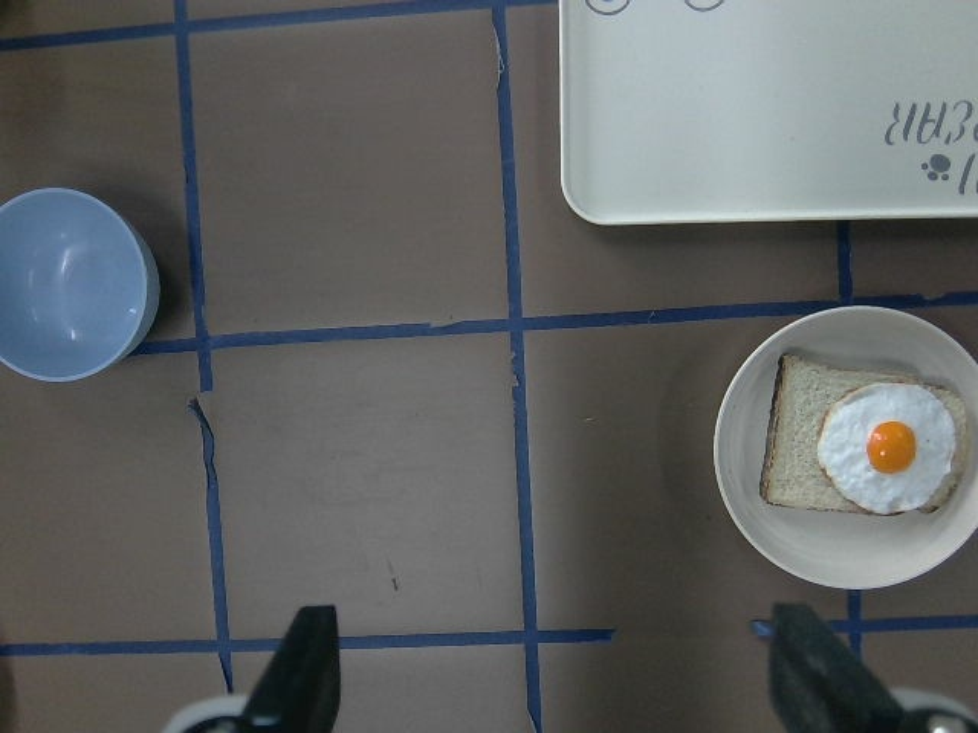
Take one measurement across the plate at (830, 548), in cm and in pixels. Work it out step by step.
Real size ≈ 19.9 cm
Edge pixels: (845, 307), (845, 587)
Size in pixels = 587 - 307 = 280 px
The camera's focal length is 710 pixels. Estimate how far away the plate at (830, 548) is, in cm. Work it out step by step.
Distance = focal length · real size / size in pixels = 710 · 19.9 / 280 = 50.5 cm
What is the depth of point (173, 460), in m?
0.55
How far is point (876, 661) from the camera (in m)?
0.53
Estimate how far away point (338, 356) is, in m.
0.54
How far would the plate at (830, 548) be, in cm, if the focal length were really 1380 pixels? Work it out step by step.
Distance = focal length · real size / size in pixels = 1380 · 19.9 / 280 = 98.1 cm
